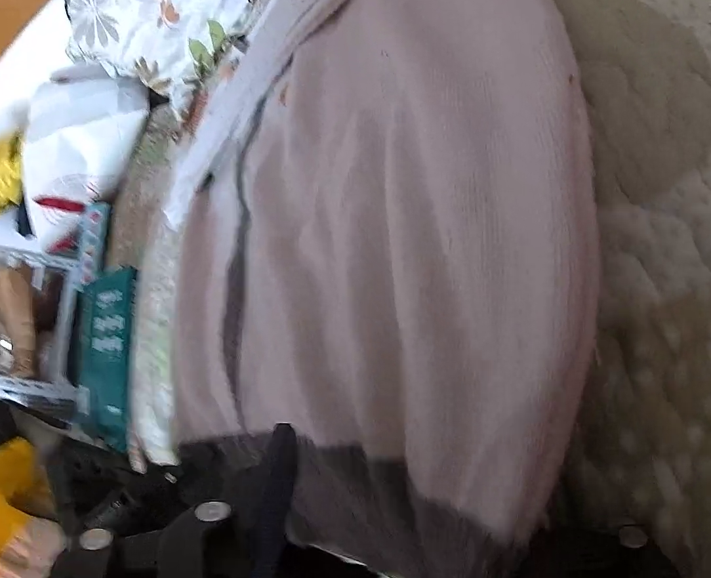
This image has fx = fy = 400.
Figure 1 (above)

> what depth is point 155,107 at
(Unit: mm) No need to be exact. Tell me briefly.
Maybe 796 mm.
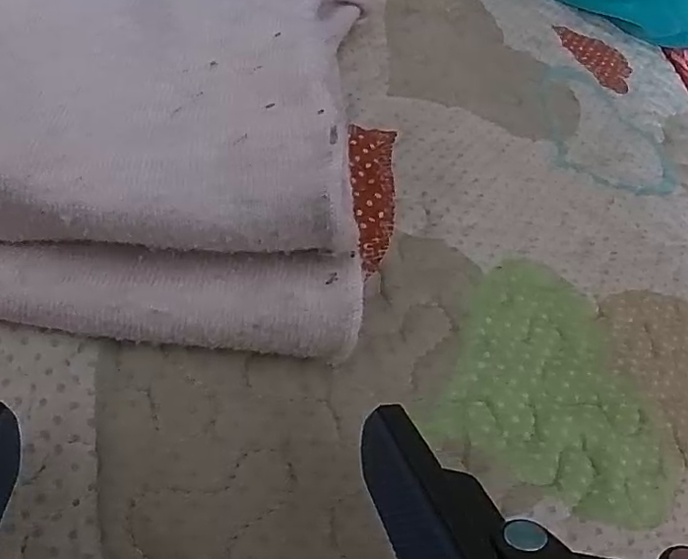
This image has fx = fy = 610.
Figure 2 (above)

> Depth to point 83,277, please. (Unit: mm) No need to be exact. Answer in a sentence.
Its depth is about 135 mm.
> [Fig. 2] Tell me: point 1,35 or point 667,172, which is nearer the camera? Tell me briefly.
Point 1,35.
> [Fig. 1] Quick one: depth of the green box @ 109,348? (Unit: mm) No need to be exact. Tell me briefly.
Close to 656 mm.
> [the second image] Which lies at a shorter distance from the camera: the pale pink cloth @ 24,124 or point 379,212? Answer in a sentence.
The pale pink cloth @ 24,124 is nearer the lens.
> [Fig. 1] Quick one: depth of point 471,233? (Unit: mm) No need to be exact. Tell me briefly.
Depth: 113 mm.
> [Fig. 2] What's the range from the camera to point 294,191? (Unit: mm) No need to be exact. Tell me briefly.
About 130 mm.
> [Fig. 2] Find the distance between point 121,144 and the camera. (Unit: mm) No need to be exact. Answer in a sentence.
That's 133 mm.
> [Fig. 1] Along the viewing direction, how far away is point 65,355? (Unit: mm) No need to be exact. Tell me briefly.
Approximately 937 mm.
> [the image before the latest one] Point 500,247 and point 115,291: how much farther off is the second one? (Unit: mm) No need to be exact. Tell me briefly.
Around 576 mm, I think.
